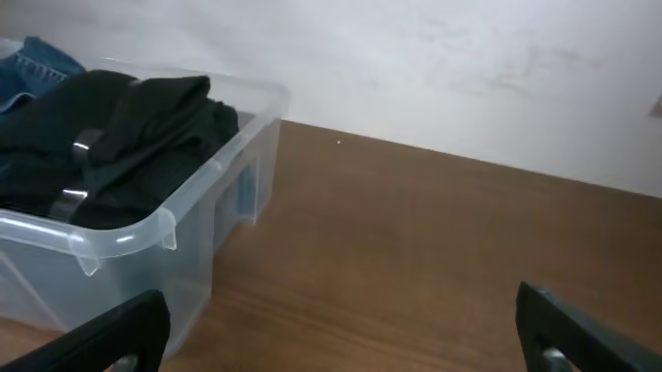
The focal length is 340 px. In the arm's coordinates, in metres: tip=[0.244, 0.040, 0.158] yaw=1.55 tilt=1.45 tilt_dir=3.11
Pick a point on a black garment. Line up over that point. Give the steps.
Black garment: pixel (163, 127)
Going straight down, the gripper lands: below the image
Offset right in the image ≈ -0.115 m
Offset up in the image ≈ 0.158 m
Image right, in the arm's axes = (cos(yaw), sin(yaw)) = (cos(1.55), sin(1.55)) = (0.021, 1.000)
Image up, in the arm's axes = (-sin(yaw), cos(yaw)) = (-1.000, 0.021)
Move = offset right × image right + offset up × image up = -0.115 × (0.021, 1.000) + 0.158 × (-1.000, 0.021) = (-0.160, -0.112) m
Goal = tip + move = (0.244, 0.040) + (-0.160, -0.112) = (0.084, -0.072) m
Length of the move = √((-0.160)² + (-0.112)²) = 0.195 m
Lined up before the move (within 0.02 m)? 0.195 ≥ 0.02, so no
